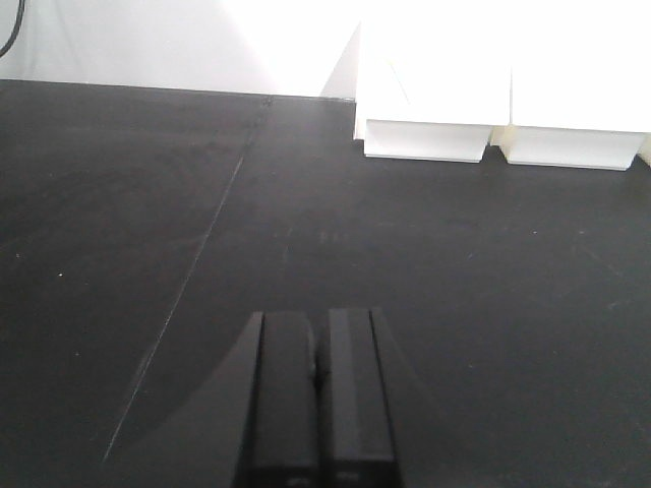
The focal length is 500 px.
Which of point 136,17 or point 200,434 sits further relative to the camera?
point 136,17

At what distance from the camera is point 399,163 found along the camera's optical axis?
1.809ft

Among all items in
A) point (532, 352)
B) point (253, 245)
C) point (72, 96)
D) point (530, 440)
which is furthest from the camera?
point (72, 96)

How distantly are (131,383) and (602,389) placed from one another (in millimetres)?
275

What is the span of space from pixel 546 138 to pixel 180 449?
544 mm

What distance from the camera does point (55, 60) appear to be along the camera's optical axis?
74.6 cm

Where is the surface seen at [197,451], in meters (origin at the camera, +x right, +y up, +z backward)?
(-0.015, -0.031, -0.066)

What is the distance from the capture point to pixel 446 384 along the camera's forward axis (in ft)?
0.97

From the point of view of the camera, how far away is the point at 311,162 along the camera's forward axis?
1.801 ft

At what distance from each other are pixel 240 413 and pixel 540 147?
21.23 inches

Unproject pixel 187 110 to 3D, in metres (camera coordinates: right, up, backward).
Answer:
(-0.169, 0.145, -0.667)

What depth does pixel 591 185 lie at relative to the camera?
52.0 centimetres

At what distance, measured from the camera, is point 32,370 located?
0.963 ft

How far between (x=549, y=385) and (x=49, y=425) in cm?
28.0

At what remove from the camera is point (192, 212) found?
451mm

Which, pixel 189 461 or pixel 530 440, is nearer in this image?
pixel 189 461

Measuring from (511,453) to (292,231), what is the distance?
0.24 meters

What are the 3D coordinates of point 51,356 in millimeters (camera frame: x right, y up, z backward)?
(-158, -82, -303)

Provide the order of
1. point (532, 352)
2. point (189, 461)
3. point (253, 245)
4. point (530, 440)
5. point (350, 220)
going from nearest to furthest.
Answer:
1. point (189, 461)
2. point (530, 440)
3. point (532, 352)
4. point (253, 245)
5. point (350, 220)

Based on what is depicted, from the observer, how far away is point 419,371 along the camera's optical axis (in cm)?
30.4

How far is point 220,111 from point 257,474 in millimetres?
633

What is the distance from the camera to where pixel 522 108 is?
517 millimetres
